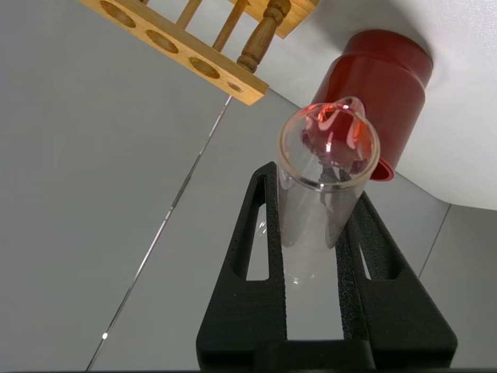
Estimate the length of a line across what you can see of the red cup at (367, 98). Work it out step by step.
Physical size ~ 7.6 cm
Edges: (323, 80), (416, 119)
Size in pixels = sqrt((416 - 323)**2 + (119 - 80)**2) = 101 px
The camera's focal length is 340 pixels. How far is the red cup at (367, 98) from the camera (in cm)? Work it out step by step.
Distance from the camera = focal length * physical size / size in pixels = 340 * 7.6 / 101 = 25.6 cm
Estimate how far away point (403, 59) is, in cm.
24.1
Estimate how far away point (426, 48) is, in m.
0.24
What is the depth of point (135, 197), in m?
0.41
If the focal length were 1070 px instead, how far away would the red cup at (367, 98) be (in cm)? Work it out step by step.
Distance from the camera = focal length * physical size / size in pixels = 1070 * 7.6 / 101 = 80.5 cm
